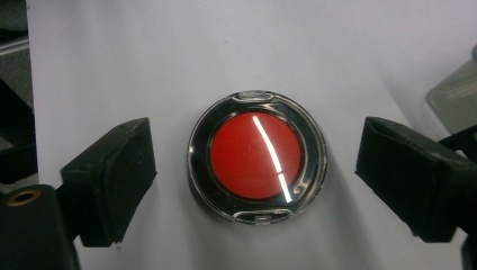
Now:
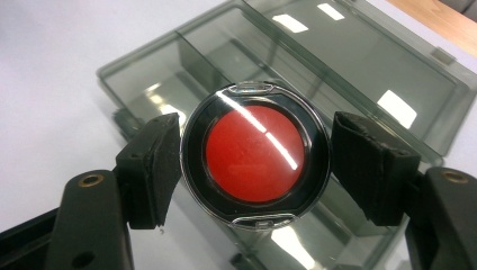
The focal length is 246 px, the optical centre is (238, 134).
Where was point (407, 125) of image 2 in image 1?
out of view
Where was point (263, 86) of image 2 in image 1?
moved
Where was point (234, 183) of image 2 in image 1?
moved
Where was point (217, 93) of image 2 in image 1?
moved
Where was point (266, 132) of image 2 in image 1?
moved
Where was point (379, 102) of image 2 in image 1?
out of view
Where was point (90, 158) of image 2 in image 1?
hidden
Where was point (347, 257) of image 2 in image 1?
out of view
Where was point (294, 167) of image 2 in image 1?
moved
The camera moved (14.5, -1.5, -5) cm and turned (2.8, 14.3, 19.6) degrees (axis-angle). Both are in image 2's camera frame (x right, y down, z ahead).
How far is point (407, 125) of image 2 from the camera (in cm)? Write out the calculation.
Match in image 1: out of view, so can't triangulate
Depth by eye ≈ 20.9 cm
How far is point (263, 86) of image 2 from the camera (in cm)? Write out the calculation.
Match in image 1: it moved, so can't triangulate
Depth by eye ≈ 9.2 cm
